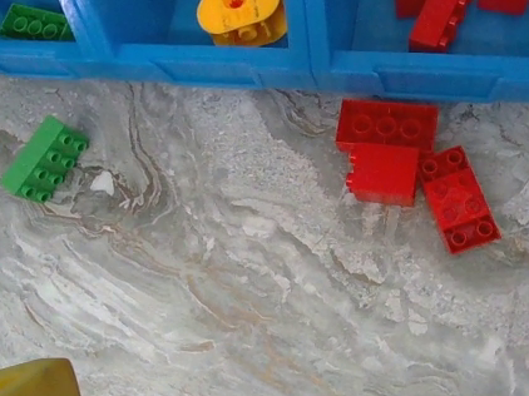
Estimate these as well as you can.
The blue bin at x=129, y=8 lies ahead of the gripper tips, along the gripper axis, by 29.8 centimeters.
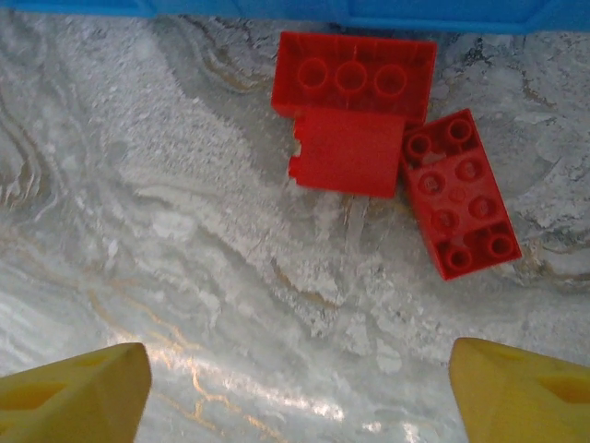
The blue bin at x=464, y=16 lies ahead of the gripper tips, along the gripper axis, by 8.3 centimeters.
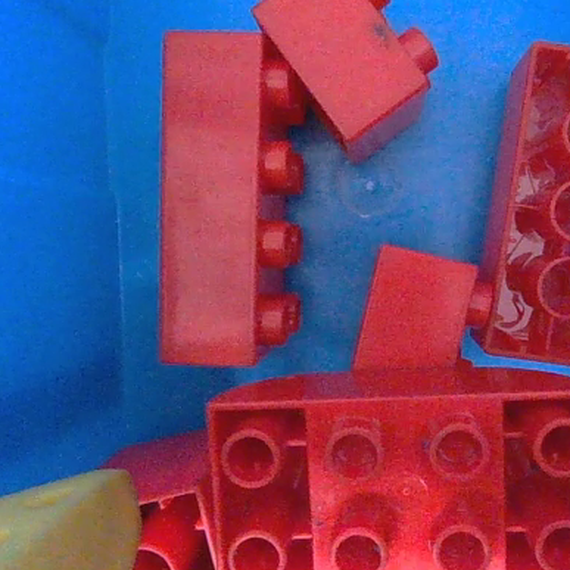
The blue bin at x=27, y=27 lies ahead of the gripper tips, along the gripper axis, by 5.1 centimeters.
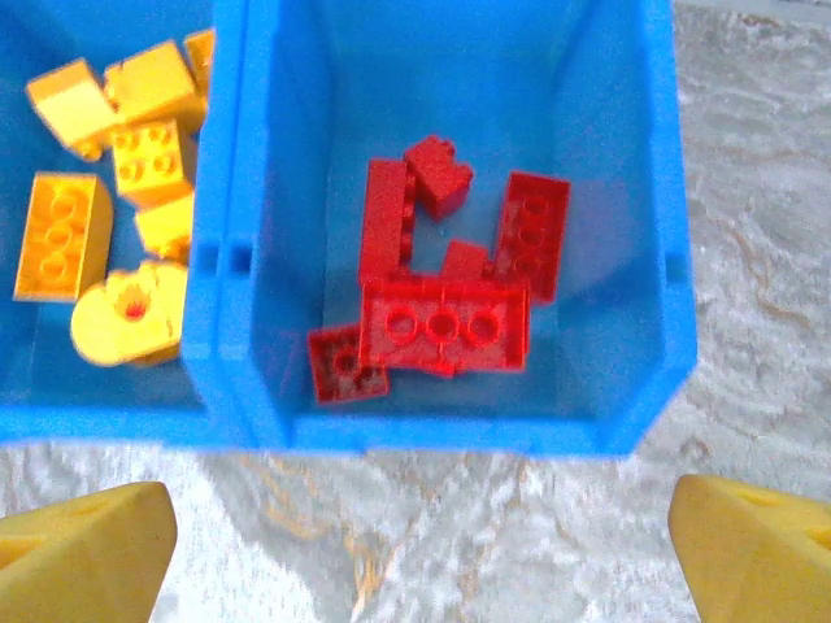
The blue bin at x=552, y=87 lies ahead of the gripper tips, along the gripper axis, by 25.1 centimeters.
